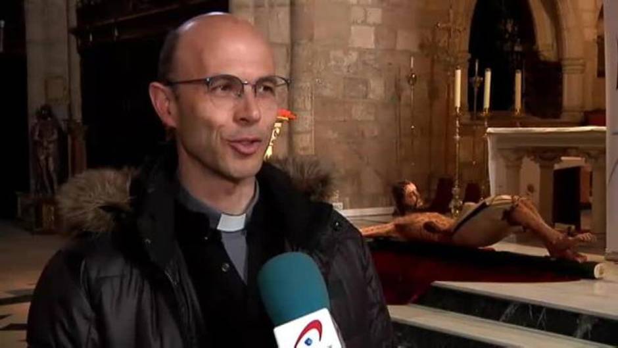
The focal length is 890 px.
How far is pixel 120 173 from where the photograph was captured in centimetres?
144

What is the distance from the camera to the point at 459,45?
929cm

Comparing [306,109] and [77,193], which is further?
[306,109]

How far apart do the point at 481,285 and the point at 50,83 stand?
8.50m

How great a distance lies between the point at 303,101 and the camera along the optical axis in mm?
8188

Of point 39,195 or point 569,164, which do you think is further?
point 39,195

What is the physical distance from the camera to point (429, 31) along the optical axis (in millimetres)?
9234

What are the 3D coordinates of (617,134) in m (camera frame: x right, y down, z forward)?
(1.73, -0.22, 4.99)

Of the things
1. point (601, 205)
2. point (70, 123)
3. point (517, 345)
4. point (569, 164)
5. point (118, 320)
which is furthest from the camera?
point (70, 123)

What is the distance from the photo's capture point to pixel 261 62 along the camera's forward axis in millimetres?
1290

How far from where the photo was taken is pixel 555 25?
10070mm

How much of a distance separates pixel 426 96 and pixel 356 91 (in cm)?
88

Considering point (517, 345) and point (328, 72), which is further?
point (328, 72)

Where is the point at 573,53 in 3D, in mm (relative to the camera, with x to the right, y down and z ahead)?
(2983, -1356, 10000)

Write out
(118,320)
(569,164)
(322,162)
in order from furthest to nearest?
(569,164) > (322,162) > (118,320)

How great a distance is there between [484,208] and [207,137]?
3.71 meters

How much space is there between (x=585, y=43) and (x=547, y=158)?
4337mm

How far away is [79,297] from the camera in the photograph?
124 centimetres

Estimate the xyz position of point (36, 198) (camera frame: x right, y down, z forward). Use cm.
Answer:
(-334, 31, 1086)

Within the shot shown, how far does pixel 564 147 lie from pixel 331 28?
317 centimetres

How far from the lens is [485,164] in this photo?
9086mm

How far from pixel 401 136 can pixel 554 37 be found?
2.45m

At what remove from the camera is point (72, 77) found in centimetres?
1169
